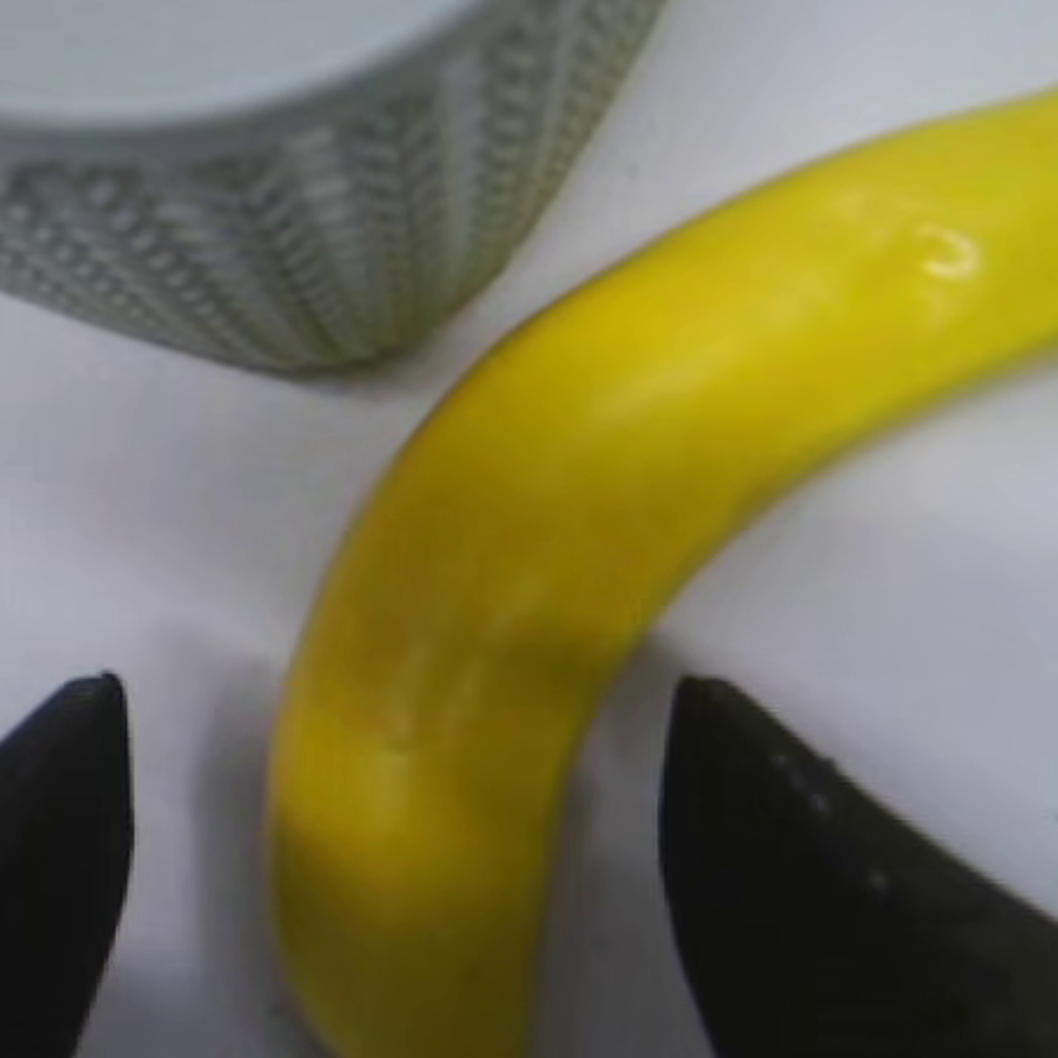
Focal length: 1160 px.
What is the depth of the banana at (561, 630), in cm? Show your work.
Actual span ≈ 12.1 cm
Edge pixels: (288, 968), (982, 111)
Apparent span = sqrt((982 - 288)^2 + (968 - 111)^2) = 1103 px
Depth = focal length * actual span / apparent span = 1160 * 12.1 / 1103 = 12.7 cm
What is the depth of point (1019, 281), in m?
0.12
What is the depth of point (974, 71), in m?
0.16
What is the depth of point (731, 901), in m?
0.10
